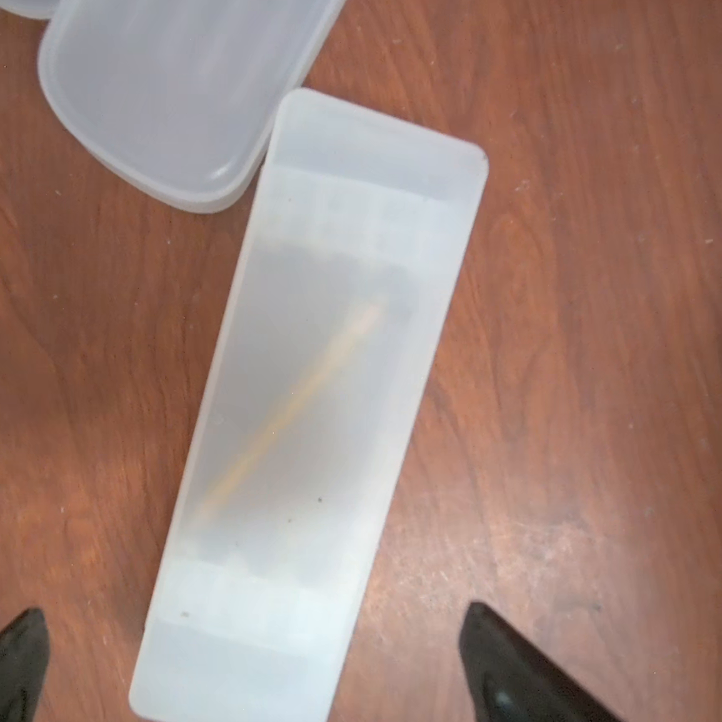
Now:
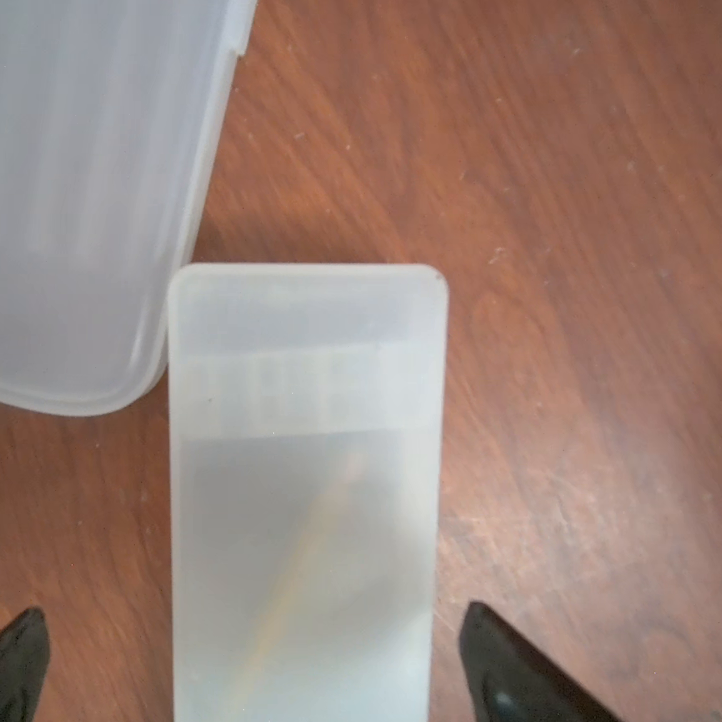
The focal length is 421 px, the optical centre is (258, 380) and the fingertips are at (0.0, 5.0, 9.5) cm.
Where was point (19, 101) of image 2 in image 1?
out of view
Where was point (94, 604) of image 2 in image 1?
[128, 377]
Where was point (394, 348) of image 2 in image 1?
[437, 205]
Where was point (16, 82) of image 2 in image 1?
out of view
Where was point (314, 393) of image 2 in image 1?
[366, 225]
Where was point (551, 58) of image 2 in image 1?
[598, 46]
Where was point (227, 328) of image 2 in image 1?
[316, 149]
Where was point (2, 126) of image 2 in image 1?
out of view
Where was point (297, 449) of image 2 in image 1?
[340, 269]
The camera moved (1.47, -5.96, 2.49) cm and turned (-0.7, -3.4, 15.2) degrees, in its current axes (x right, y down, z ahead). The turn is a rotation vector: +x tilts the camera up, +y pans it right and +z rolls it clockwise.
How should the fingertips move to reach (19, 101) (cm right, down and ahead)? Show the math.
Match in image 1: out of view, so can't triangulate
Depth by eye ≈ 11.7 cm
Right of the camera ≈ -6.6 cm
Down from the camera ≈ -7.3 cm
Offset = (right, down, depth) − fingertips = (-6.6, -7.3, 11.7) − (0.0, 5.0, 9.5) = (-6.6, -12.3, 2.2) cm
Between the fingers? no
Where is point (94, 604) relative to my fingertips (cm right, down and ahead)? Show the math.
Match in image 1: (128, 377)
Lens distortion: small
With the camera's turn undone = (128, 377) rotated by (0.7, 3.4, -15.2) degrees = (158, 402)
Shift in y = 402 − 604 = -202 px
Pixels from centre = 402 − 380 = 22 px
Depth = (focal length × move down − pixels from centre × move ahead) ÷ shift = (421 × (-5.96) − 22 × 2.49) ÷ (-202) = (-2509.16 − 54.78) ÷ (-202) = -2563.94 ÷ (-202) = 12.7 cm
Right of the camera ≈ -5.0 cm
Down from the camera ≈ 6.3 cm
Offset = (right, down, depth) − fingertips = (-5.0, 6.3, 12.7) − (0.0, 5.0, 9.5) = (-5.0, 1.3, 3.2) cm
Between the fingers? no
